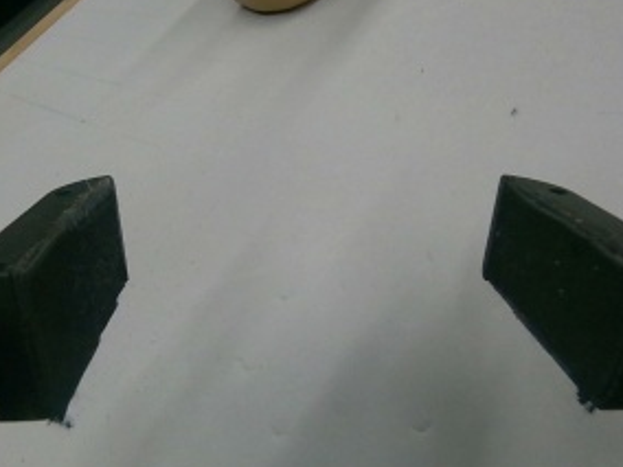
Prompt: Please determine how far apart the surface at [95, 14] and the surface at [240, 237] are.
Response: Approximately 10.9 in

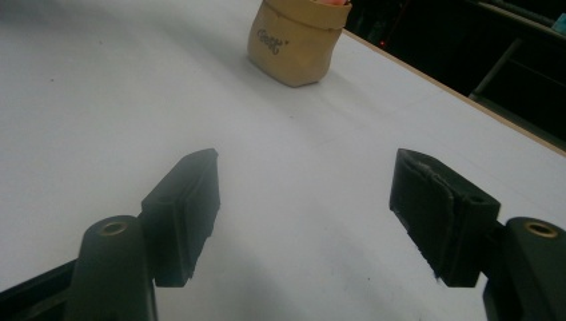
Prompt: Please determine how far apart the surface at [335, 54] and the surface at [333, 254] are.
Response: Approximately 12.1 in

